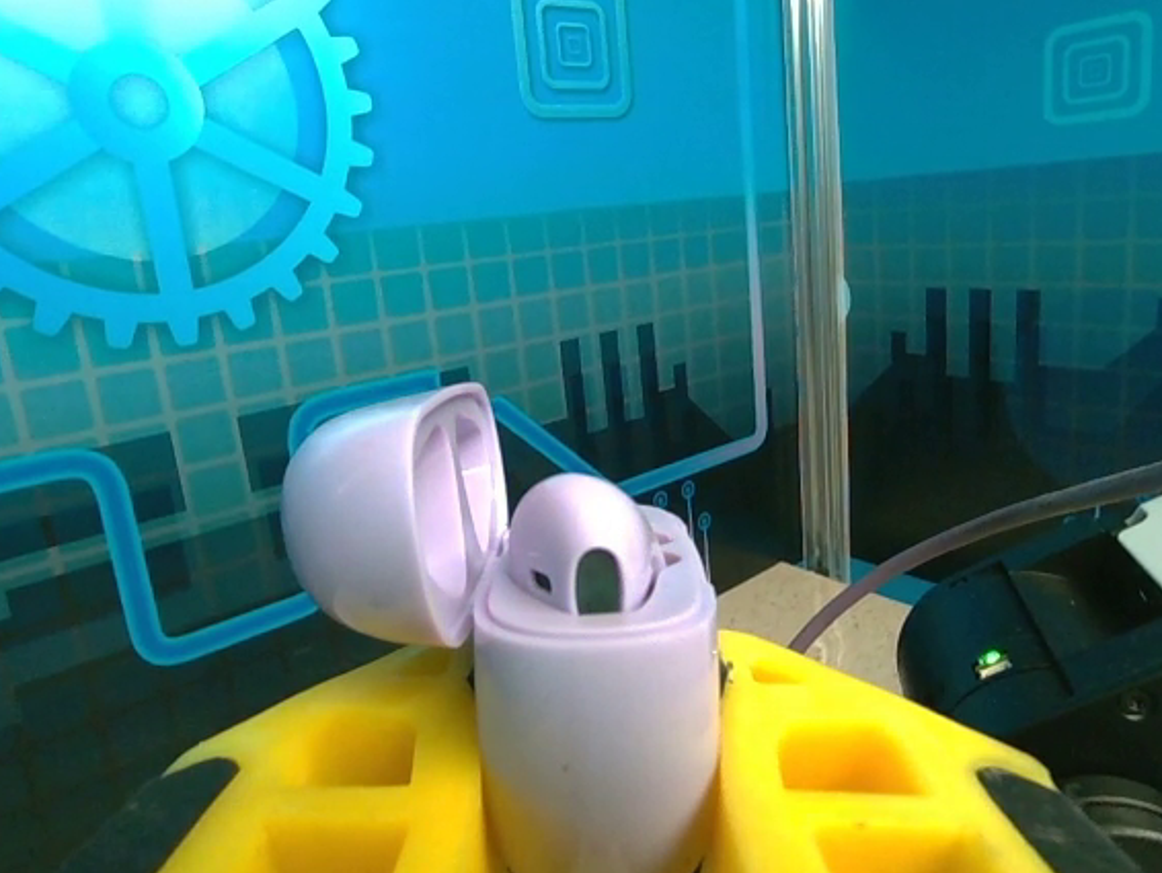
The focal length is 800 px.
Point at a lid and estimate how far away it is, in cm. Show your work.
Location: (395, 489)
Edges: (377, 406), (417, 643)
Span in pixels = sqrt((417 - 377)^2 + (643 - 406)^2) = 240 px
True span ≈ 2.1 cm
Depth = focal length * true span / span in pixels = 800 * 2.1 / 240 = 7.0 cm
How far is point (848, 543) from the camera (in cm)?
90.0
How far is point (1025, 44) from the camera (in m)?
0.66
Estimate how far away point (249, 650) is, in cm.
54.1
